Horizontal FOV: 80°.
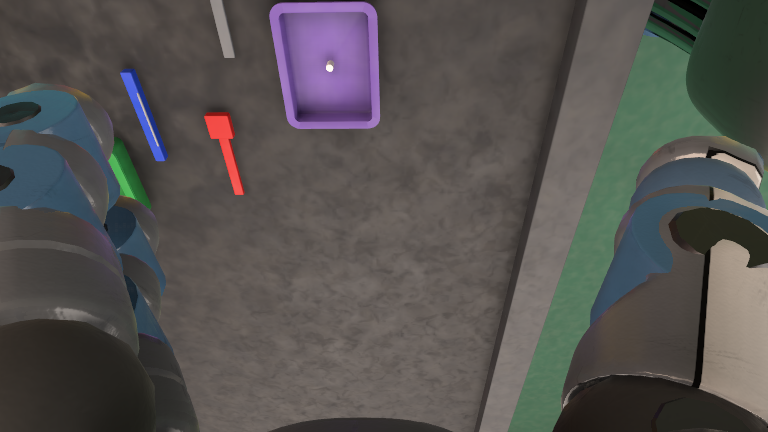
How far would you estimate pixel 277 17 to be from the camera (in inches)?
22.90

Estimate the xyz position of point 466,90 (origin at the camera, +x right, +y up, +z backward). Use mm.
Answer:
(120, 183, -672)

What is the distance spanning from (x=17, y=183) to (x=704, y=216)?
0.108 meters

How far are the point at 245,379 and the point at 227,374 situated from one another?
48 millimetres

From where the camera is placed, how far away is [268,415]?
1339mm

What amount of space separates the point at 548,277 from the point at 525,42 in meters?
0.444

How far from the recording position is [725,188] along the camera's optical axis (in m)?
0.088

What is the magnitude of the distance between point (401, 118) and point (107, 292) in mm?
666

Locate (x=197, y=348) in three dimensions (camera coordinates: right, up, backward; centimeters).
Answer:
(-45.3, -32.2, -112.2)

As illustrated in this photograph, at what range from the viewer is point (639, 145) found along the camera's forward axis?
1.704 m

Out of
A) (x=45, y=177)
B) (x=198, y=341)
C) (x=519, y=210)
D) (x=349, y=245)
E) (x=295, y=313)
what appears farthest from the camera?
(x=198, y=341)

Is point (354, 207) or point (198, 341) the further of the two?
point (198, 341)

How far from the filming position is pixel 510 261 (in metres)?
0.902

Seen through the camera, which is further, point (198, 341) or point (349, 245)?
point (198, 341)

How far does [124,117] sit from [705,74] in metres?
0.860

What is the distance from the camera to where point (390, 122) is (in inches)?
27.91

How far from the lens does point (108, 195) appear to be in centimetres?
9.1

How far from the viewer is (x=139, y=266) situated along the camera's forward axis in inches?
4.08

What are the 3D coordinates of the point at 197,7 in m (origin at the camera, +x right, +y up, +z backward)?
(-0.244, 0.273, -0.605)

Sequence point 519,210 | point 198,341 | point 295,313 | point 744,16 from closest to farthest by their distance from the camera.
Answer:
point 744,16 < point 519,210 < point 295,313 < point 198,341

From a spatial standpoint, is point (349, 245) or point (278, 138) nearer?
point (278, 138)

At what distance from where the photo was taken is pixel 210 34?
2.058 ft

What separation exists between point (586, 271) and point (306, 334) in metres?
1.554
